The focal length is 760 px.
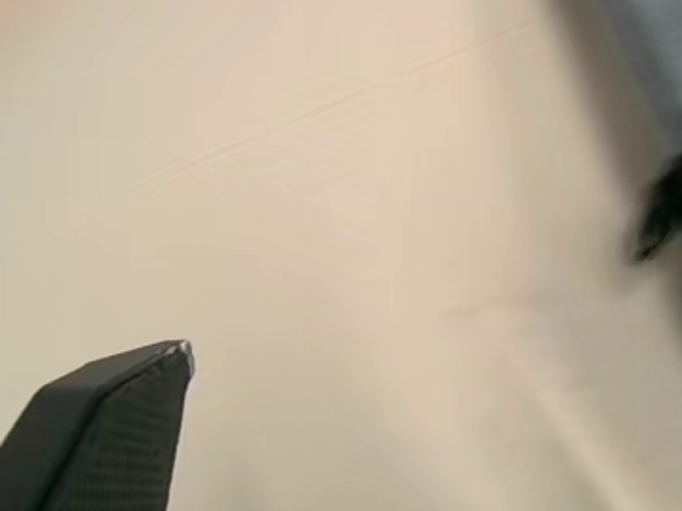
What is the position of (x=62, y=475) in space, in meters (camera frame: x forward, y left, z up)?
(0.065, 0.024, -0.019)

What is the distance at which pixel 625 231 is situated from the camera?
0.215m

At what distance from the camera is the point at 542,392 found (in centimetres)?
19.1

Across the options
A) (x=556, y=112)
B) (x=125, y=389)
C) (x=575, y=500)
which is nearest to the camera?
(x=125, y=389)

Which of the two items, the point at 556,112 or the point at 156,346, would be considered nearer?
the point at 156,346

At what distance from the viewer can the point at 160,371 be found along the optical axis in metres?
0.092

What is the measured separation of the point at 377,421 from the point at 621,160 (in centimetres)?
11.3

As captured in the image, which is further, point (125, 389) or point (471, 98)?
point (471, 98)

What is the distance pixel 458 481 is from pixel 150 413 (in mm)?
110

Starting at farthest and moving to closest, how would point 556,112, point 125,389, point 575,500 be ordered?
point 556,112, point 575,500, point 125,389

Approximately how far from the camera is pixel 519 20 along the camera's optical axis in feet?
0.998

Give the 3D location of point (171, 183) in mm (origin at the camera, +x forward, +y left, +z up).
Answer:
(302, 66, 28)

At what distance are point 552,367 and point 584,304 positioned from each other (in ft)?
0.072

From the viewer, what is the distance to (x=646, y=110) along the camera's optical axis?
220mm

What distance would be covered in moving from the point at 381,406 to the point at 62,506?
0.142m

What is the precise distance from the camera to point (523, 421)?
18.6 centimetres

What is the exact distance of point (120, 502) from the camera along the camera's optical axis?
7.6 cm

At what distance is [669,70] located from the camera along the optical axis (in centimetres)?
21.6

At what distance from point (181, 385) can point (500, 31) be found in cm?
24.2

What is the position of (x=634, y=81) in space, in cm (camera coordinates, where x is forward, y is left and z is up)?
(22.7, -8.9, 5.3)

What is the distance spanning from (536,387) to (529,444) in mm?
17

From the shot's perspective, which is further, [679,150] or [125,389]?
[679,150]

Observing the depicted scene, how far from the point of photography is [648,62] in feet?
0.733
